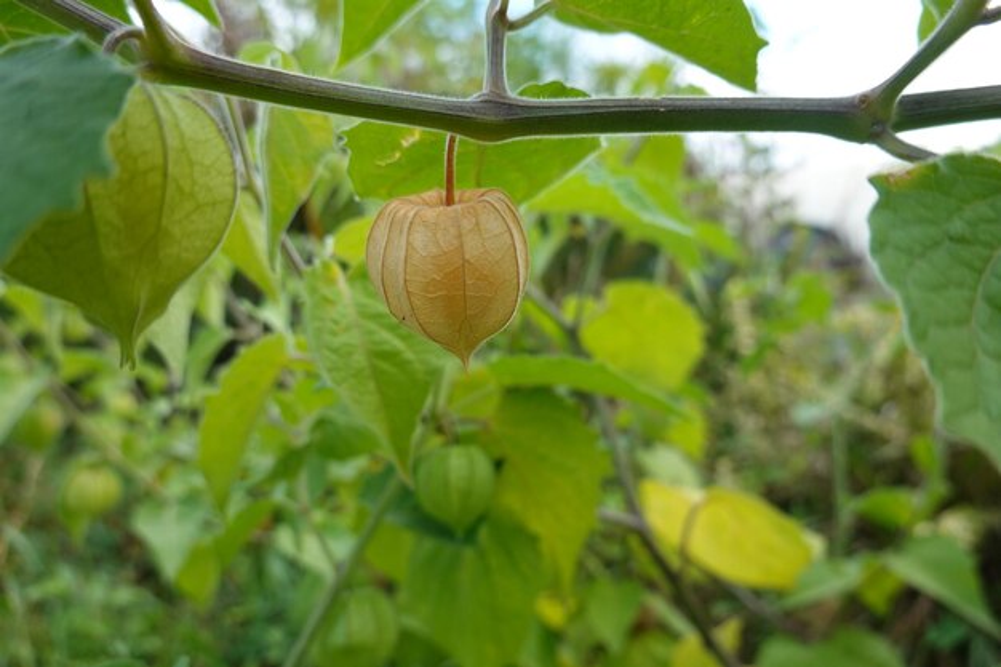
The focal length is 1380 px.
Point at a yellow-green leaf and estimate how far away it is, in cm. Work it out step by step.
Position in the image: (237, 413)
Edges: (208, 487), (267, 336)
Span in the image = √((267 - 208)² + (487 - 336)²) = 162 px
Physical span ≈ 5.6 cm
Distance = focal length · physical span / span in the image = 1380 · 5.6 / 162 = 47.7 cm
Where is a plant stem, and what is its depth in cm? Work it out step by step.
Position in the image: (450, 170)
Edges: (450, 205), (451, 135)
Span in the image = √((451 - 450)² + (205 - 135)²) = 70 px
Physical span ≈ 1.7 cm
Distance = focal length · physical span / span in the image = 1380 · 1.7 / 70 = 33.5 cm
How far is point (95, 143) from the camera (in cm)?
25.0
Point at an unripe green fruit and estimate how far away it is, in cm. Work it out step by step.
Position in the image: (456, 485)
Edges: (453, 528), (459, 445)
Span in the image = √((459 - 453)² + (528 - 445)²) = 83 px
Physical span ≈ 2.7 cm
Distance = focal length · physical span / span in the image = 1380 · 2.7 / 83 = 44.9 cm
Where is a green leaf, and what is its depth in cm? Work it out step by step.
Position in the image: (475, 163)
Edges: (350, 163), (600, 144)
Span in the image = √((600 - 350)² + (163 - 144)²) = 251 px
Physical span ≈ 6.5 cm
Distance = focal length · physical span / span in the image = 1380 · 6.5 / 251 = 35.7 cm
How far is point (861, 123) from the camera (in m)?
0.303
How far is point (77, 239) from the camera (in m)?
0.297
